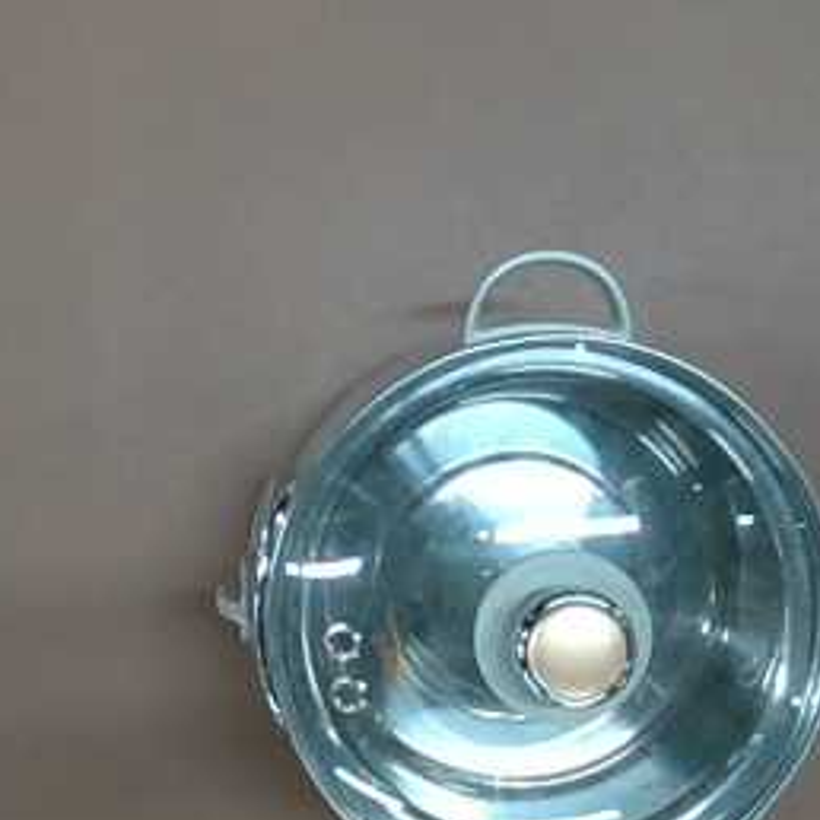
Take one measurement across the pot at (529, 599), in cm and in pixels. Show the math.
Physical size ≈ 23.9 cm
Edges: (331, 806), (764, 423)
Size in pixels = √((764 - 331)² + (806 - 423)²) = 578 px
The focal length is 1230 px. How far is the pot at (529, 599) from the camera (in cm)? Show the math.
Depth = focal length · physical size / size in pixels = 1230 · 23.9 / 578 = 50.9 cm
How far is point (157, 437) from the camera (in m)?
0.636
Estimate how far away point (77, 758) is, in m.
0.643
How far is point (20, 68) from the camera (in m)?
0.629
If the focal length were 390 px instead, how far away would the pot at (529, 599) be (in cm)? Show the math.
Depth = focal length · physical size / size in pixels = 390 · 23.9 / 578 = 16.1 cm
